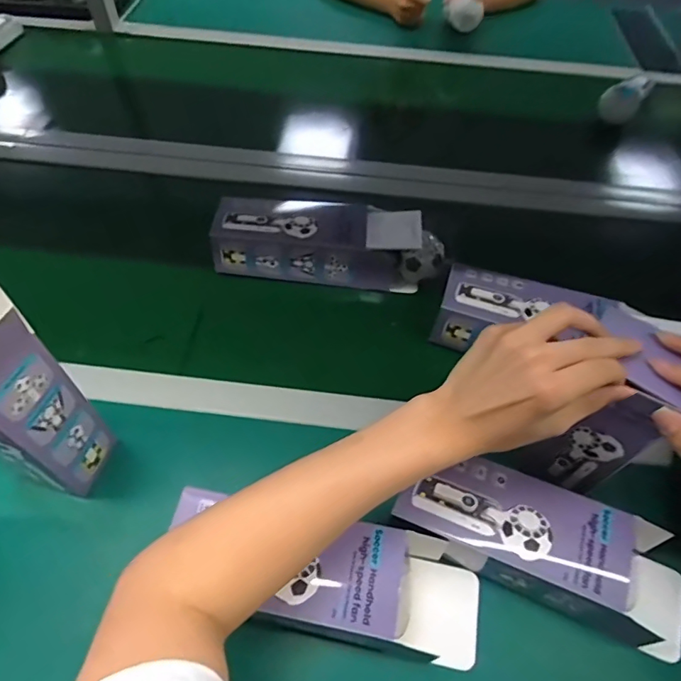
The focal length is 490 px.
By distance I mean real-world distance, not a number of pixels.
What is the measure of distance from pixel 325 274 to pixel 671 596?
1.579 feet

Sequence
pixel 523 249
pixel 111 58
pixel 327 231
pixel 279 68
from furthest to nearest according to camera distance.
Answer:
pixel 279 68, pixel 111 58, pixel 523 249, pixel 327 231

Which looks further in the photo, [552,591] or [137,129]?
[137,129]

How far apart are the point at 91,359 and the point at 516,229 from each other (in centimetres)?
66.9

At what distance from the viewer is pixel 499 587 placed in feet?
1.453

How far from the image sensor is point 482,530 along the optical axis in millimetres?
410

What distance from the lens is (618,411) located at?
367 mm

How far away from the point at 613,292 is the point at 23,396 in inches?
31.83

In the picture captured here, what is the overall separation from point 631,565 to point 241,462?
0.384 m

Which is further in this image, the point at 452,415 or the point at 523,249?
the point at 523,249

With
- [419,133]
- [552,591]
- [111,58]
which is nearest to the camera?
[552,591]

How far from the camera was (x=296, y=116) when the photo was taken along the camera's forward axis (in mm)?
2020

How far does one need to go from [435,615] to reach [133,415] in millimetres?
355

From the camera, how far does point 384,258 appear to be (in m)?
0.622

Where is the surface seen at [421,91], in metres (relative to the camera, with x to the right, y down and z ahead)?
(0.233, -0.713, 1.406)

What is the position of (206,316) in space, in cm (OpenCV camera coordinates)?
(-17.2, -3.1, 62.7)

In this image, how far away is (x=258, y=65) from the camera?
5.792 feet

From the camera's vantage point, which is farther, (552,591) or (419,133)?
(419,133)

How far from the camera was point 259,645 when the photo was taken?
402 millimetres

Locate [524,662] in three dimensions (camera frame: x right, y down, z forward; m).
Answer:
(0.158, 0.275, 0.419)

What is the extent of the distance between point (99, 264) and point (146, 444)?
0.264 meters

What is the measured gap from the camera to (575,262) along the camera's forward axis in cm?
79.8

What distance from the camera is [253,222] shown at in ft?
2.018
